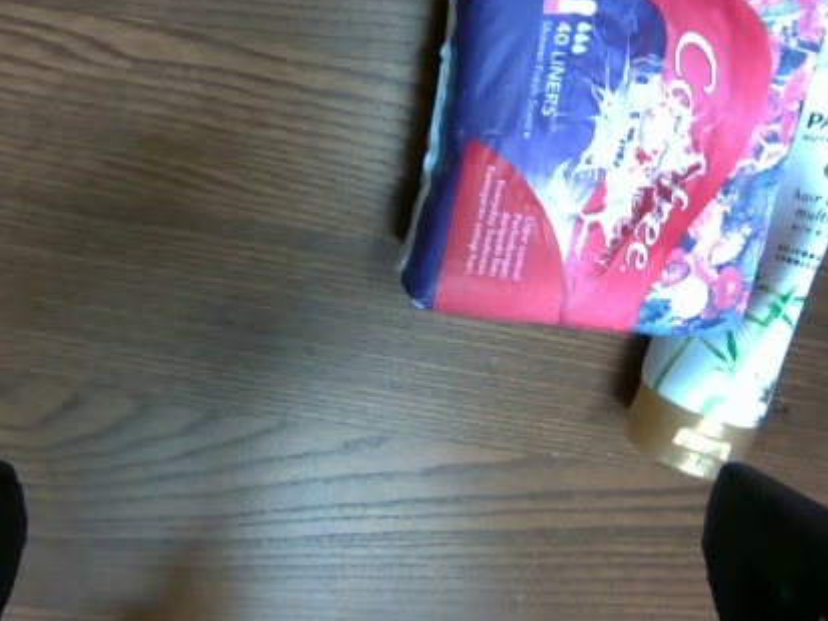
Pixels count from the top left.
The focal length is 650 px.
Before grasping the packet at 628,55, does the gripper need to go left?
No.

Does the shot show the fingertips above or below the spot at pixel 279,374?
Below.

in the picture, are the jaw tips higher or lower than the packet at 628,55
Lower.

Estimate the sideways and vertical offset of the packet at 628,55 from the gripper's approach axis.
Right: 8.9 cm, then up: 4.3 cm.

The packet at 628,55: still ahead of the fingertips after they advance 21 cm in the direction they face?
No.

